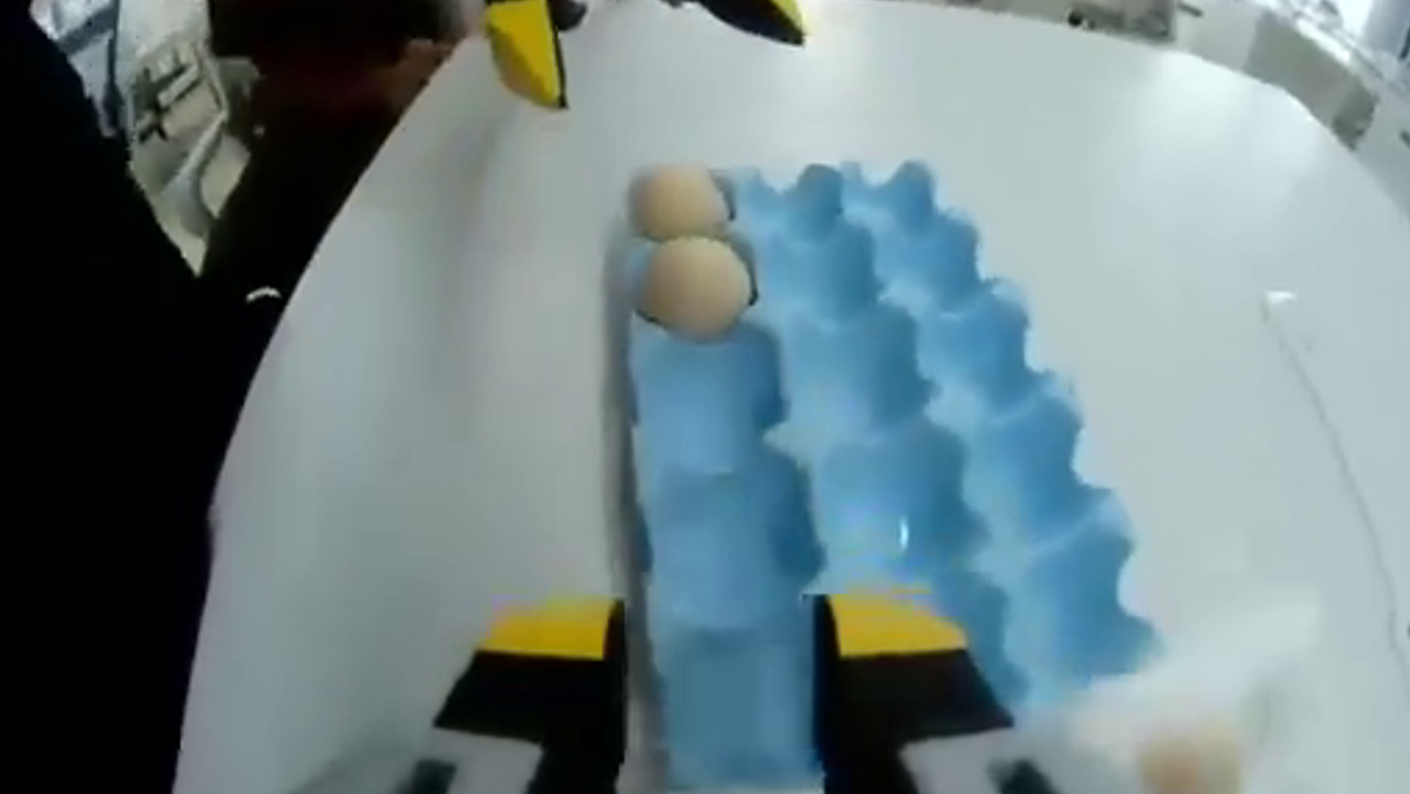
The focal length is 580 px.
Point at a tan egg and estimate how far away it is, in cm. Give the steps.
Location: (698, 279)
Edge pixels: (649, 270), (749, 303)
Apparent span = sqrt((749 - 649)^2 + (303 - 270)^2) = 105 px
Real span ≈ 3.5 cm
Distance from the camera = focal length * real span / apparent span = 580 * 3.5 / 105 = 19.3 cm
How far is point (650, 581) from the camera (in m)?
0.14
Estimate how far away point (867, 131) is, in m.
0.34
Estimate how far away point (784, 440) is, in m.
0.16
